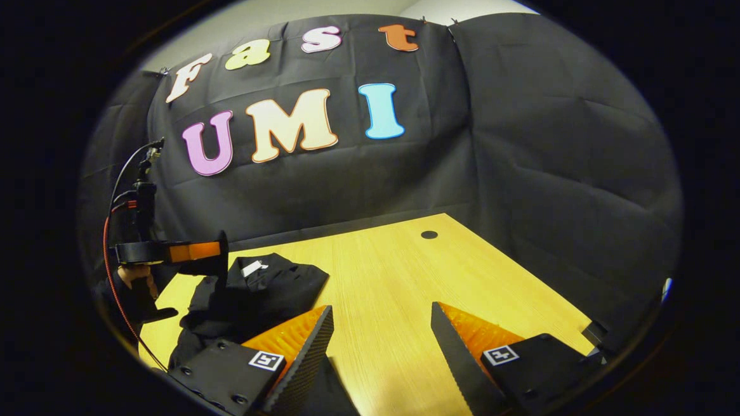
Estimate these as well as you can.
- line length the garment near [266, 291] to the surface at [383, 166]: 68.9 cm.
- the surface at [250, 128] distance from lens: 71.6 cm.
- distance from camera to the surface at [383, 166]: 87.3 cm.
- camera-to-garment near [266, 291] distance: 42.3 cm.
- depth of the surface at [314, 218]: 88.6 cm.
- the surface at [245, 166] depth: 75.9 cm.
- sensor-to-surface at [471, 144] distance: 92.0 cm.
